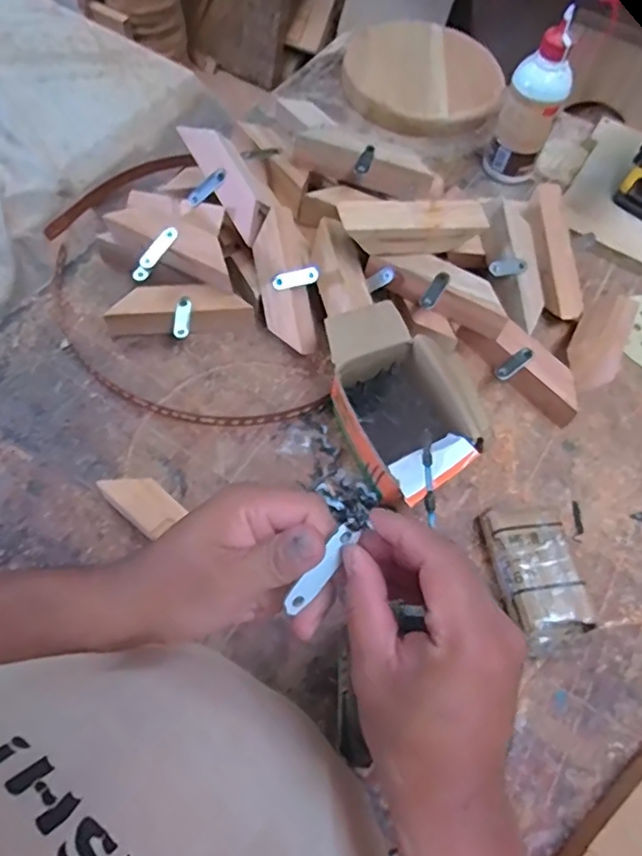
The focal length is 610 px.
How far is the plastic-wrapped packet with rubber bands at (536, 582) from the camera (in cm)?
57.0
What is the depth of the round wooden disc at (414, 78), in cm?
90.7
